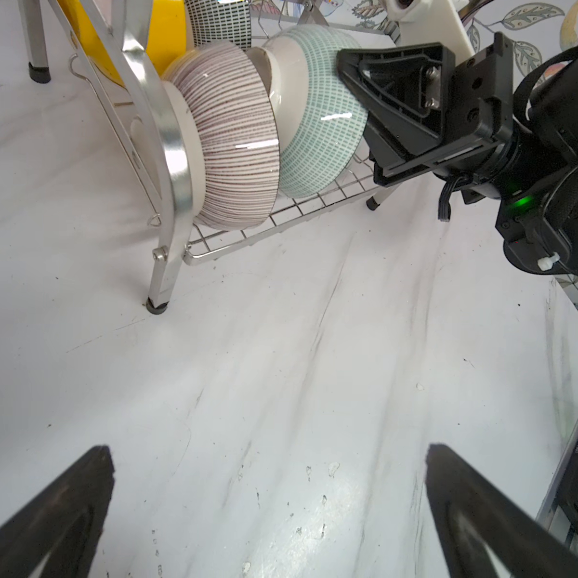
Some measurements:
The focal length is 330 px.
**How far away from the fingertips is the yellow bowl at column 167, row 20?**
10 inches.

**how far should the hand go to the side and up or down to be in front of the dish rack at column 186, row 243**
2 inches to the left, 1 inch up.

**The dish rack at column 186, row 243: how far in front of the fingers, along the direction the hand points?**
5 inches.

